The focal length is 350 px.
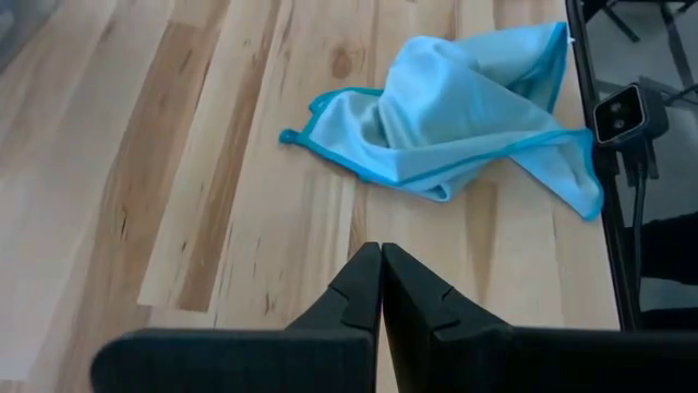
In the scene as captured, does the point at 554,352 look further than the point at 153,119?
No

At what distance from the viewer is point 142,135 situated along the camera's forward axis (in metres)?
0.262

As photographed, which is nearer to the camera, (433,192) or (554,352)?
(554,352)

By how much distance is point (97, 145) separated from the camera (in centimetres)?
25.3

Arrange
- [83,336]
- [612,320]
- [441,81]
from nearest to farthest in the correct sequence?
[83,336]
[441,81]
[612,320]

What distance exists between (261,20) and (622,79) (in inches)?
78.77

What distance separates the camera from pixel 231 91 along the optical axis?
28.9 cm

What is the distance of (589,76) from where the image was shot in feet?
1.209

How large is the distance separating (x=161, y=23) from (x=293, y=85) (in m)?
0.124

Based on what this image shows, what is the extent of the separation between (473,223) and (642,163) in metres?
0.164

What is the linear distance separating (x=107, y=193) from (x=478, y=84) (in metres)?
0.278

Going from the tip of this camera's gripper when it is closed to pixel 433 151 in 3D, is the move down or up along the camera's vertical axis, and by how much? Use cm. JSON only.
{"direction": "up", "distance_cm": 5.4}

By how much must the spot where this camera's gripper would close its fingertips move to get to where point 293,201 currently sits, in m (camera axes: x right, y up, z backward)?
(-0.054, 0.018, -0.158)

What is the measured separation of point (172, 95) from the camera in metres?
0.278

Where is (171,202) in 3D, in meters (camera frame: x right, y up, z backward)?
(-0.128, -0.002, -0.250)

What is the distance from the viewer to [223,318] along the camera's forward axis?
0.760ft

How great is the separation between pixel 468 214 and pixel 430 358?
0.246 metres

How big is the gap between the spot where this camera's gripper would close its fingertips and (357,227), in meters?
0.161

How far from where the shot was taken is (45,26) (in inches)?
10.87

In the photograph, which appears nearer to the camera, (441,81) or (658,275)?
(441,81)

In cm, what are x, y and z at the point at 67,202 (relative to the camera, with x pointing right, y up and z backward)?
(-19.3, -0.2, -23.7)

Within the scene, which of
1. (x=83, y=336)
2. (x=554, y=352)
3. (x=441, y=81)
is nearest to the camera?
(x=554, y=352)

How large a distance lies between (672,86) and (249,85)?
225.4 centimetres

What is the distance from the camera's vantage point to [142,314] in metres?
0.223

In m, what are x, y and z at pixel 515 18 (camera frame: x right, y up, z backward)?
(0.181, 0.201, -0.387)

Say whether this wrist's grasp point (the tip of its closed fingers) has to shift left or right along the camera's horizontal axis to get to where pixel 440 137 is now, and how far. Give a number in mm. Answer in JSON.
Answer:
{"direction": "right", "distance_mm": 57}

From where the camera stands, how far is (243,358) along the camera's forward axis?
0.034 metres
